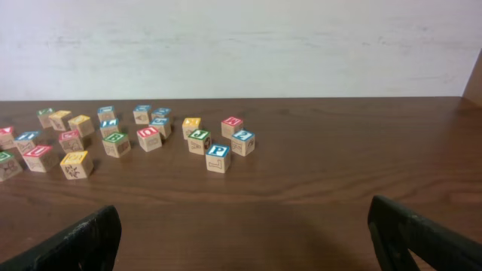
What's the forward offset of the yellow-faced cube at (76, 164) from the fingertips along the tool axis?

229 millimetres

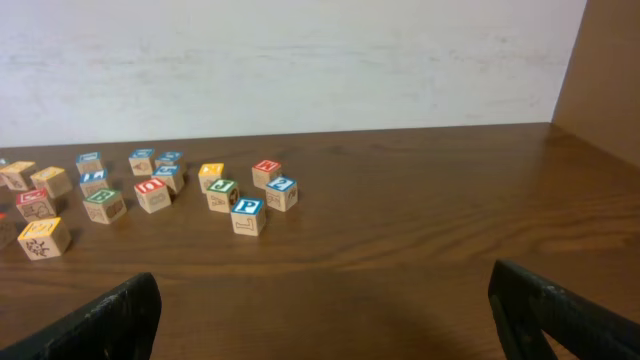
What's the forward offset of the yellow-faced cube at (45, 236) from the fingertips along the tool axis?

199 millimetres

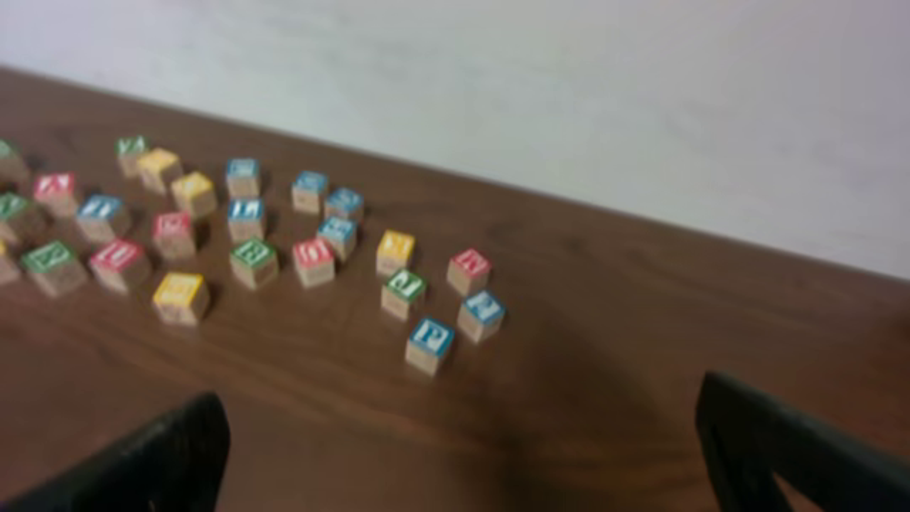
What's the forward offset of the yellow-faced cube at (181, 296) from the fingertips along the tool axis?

255 millimetres

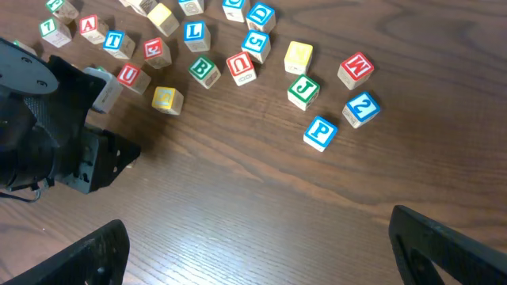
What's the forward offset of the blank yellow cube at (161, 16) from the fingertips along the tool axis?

355 millimetres

